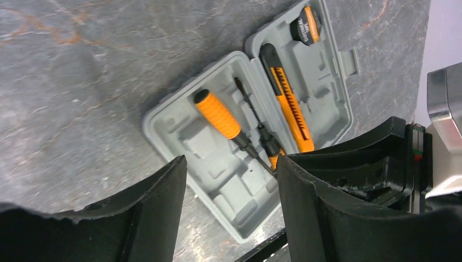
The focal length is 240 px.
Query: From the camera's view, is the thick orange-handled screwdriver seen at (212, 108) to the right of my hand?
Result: no
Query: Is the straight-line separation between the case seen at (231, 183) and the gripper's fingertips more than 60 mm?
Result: yes
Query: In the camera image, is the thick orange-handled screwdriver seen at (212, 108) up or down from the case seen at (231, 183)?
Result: up
